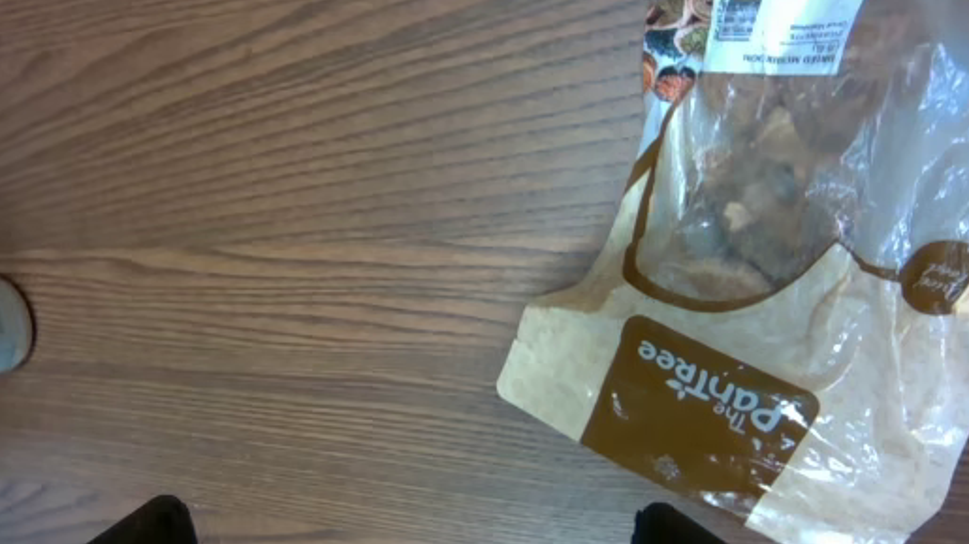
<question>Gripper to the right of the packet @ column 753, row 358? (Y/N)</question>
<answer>N.</answer>
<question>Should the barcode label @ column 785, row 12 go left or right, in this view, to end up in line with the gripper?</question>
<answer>Left.</answer>
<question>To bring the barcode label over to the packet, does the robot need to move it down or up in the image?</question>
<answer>Down.</answer>
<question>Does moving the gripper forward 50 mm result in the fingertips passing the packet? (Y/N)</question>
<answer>N.</answer>
